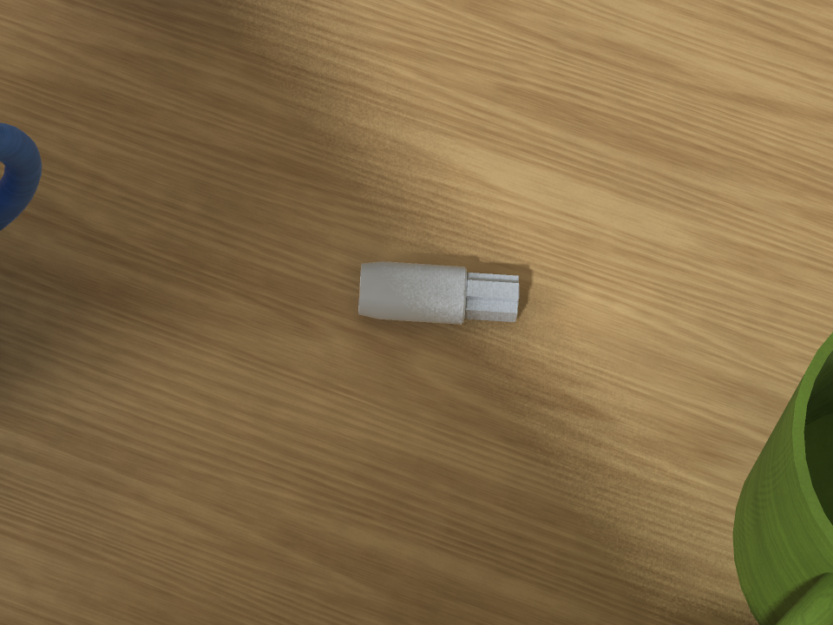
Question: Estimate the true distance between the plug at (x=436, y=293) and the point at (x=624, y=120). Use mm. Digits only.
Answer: 86

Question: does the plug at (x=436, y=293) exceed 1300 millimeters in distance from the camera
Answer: no

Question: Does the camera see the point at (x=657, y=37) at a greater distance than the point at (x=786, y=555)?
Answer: yes

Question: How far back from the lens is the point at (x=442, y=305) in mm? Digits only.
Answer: 696

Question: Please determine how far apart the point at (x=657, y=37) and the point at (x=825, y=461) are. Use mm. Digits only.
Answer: 143

